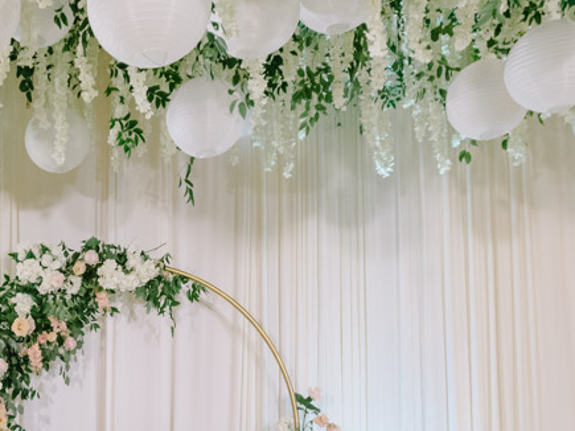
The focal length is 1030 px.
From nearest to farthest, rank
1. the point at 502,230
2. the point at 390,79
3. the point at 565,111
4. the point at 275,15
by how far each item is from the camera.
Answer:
1. the point at 275,15
2. the point at 565,111
3. the point at 390,79
4. the point at 502,230

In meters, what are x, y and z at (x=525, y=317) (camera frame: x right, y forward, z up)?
(1.20, 5.50, -0.53)

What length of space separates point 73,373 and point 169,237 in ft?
2.86

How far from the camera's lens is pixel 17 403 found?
4971 millimetres

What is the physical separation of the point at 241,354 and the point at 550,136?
78.0 inches

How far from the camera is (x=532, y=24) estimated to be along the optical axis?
4.02m

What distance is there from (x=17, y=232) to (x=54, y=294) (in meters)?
0.52

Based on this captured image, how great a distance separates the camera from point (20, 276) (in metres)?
4.96

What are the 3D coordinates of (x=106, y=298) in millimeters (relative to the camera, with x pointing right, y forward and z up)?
(-889, 5023, -403)

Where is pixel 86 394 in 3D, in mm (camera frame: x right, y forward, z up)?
(-1017, 5135, -908)

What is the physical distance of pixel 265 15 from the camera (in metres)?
3.12

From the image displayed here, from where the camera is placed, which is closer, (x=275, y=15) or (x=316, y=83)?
(x=275, y=15)

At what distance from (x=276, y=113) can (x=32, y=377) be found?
184cm

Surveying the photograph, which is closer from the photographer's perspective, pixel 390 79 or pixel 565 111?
pixel 565 111

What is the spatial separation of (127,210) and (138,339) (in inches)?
26.7

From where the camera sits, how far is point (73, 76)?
16.1 feet

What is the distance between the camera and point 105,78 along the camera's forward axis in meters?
5.47

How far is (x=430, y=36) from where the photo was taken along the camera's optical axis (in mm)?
3906

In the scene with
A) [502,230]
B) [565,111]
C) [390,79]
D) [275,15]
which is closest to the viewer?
[275,15]

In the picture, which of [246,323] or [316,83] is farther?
[246,323]

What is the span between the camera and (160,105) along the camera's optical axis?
14.0ft

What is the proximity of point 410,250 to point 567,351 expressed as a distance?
0.94 metres

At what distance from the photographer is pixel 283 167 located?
5564 mm
